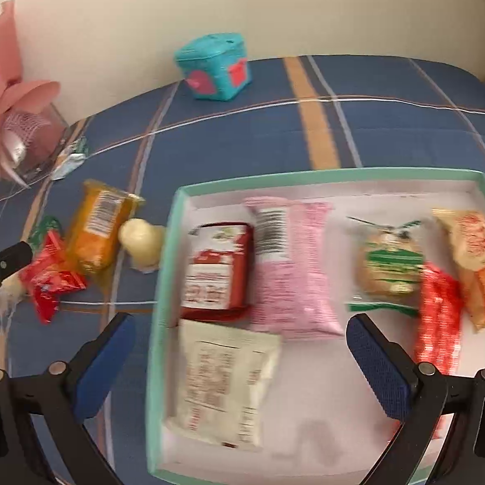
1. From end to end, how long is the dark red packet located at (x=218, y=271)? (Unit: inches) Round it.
It's 3 in long.
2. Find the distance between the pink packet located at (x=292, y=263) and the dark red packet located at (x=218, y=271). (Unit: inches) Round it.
They're about 2 in apart.
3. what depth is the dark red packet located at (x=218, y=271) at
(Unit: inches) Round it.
I'd estimate 7 in.
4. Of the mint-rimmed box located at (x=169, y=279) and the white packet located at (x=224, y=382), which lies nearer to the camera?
The white packet is nearer the lens.
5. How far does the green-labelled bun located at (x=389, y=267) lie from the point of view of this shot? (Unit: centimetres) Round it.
Roughly 15 cm from the viewpoint.
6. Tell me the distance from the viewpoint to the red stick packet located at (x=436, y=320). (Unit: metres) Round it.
Around 0.12 m.
